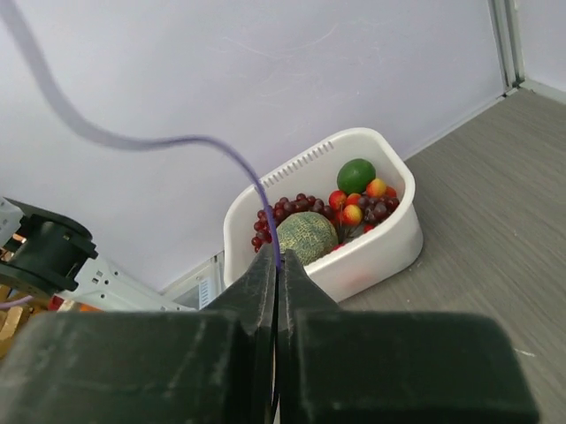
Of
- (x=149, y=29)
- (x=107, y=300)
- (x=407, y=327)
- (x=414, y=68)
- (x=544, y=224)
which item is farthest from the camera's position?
(x=414, y=68)

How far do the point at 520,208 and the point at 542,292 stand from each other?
14.5 centimetres

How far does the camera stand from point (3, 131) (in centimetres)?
61.8

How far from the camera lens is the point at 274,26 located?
601mm

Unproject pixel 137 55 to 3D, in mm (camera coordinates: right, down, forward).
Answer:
(-251, -267, 586)

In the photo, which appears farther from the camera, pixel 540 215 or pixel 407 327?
pixel 540 215

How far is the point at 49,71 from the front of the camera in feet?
1.89

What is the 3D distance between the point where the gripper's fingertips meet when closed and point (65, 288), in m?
0.37

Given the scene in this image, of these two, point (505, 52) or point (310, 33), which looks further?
point (505, 52)

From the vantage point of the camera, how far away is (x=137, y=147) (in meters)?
0.68

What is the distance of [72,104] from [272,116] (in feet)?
1.20

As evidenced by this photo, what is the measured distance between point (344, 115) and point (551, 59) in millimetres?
386

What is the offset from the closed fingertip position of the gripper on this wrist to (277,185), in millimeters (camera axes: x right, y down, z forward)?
(-12, -71, 567)

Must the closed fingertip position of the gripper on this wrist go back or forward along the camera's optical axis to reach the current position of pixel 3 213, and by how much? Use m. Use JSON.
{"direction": "forward", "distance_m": 0.231}

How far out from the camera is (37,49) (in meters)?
0.55

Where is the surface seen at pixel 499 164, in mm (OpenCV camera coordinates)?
(378, -83, 604)

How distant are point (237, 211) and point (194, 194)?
0.13 meters

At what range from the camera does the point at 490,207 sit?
0.56m

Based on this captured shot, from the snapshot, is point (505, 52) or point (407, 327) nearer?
point (407, 327)

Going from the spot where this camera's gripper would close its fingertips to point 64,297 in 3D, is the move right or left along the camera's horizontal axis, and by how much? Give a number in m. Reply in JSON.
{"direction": "left", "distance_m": 0.268}

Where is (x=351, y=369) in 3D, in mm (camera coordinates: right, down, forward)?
(6, 14, 31)

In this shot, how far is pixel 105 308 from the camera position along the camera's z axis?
454 mm

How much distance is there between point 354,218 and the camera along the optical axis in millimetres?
621

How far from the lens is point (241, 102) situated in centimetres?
67.0

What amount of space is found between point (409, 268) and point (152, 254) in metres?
0.60

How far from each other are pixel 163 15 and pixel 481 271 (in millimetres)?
638

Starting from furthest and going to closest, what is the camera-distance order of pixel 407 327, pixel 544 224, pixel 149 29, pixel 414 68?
pixel 414 68 → pixel 149 29 → pixel 544 224 → pixel 407 327
